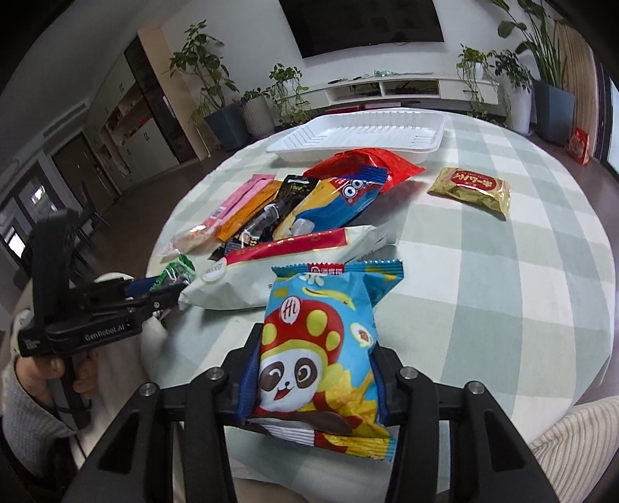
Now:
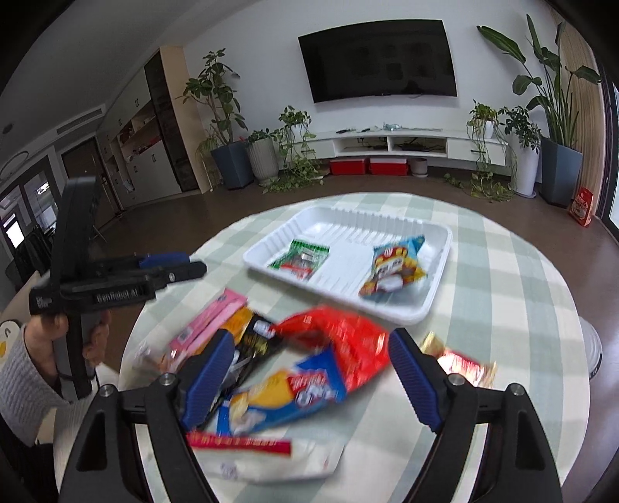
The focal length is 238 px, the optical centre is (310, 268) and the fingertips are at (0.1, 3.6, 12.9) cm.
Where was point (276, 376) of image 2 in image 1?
[320, 185]
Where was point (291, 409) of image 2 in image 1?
[339, 202]
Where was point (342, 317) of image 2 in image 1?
[368, 149]
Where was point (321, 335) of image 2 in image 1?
[353, 160]
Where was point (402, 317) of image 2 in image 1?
[416, 150]
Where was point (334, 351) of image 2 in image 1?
[368, 164]
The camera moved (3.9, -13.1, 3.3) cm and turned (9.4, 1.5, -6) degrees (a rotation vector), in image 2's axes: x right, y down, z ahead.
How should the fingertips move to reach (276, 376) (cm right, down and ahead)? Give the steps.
In image 1: (320, 185)
Lens distortion: too large to triangulate
Depth ≈ 18.6 cm
Right of the camera ≈ -2.9 cm
Down from the camera ≈ 9.2 cm
Offset = (right, down, depth) - fingertips = (-2.9, 9.2, 18.6) - (0.1, 3.6, 12.9) = (-3.0, 5.6, 5.7) cm
Between the fingers? no
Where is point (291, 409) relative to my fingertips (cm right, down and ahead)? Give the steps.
In image 1: (339, 202)
Lens distortion: too large to triangulate
Depth ≈ 16.6 cm
Right of the camera ≈ -1.6 cm
Down from the camera ≈ 11.3 cm
Offset = (right, down, depth) - fingertips = (-1.6, 11.3, 16.6) - (0.1, 3.6, 12.9) = (-1.7, 7.7, 3.7) cm
Between the fingers? no
